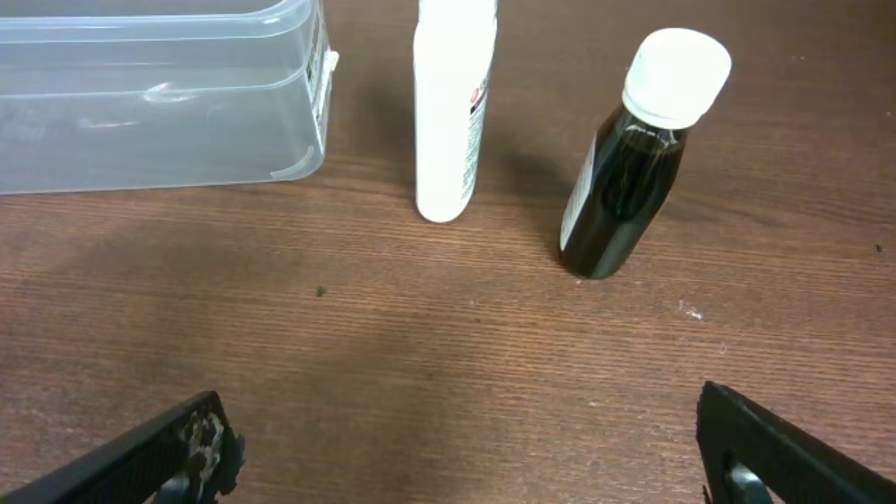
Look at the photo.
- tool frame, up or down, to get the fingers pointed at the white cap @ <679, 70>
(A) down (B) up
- (B)
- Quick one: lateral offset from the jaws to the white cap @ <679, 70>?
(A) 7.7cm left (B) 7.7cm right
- (B)
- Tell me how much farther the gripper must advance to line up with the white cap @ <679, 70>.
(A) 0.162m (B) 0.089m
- (B)
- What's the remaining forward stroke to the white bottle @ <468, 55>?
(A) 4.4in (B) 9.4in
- (A)
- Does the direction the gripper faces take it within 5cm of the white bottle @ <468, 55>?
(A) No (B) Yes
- (A)
